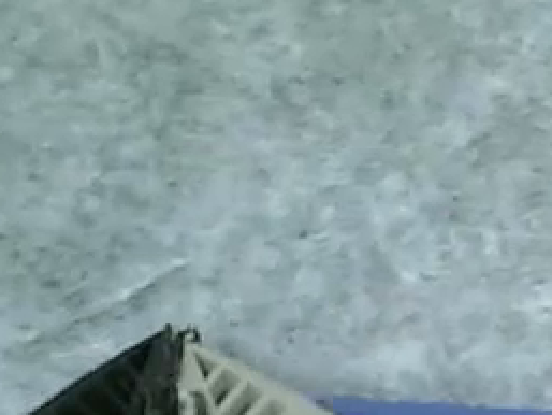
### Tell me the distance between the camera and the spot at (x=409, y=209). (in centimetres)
12.5

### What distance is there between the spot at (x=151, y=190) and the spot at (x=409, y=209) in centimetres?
3.3

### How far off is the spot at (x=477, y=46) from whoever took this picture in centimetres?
12.0

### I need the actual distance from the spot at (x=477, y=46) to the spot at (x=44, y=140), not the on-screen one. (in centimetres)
5.5

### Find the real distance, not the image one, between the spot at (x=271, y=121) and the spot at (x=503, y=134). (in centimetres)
2.9

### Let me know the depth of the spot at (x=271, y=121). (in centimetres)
12.2

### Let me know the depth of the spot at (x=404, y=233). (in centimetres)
12.6

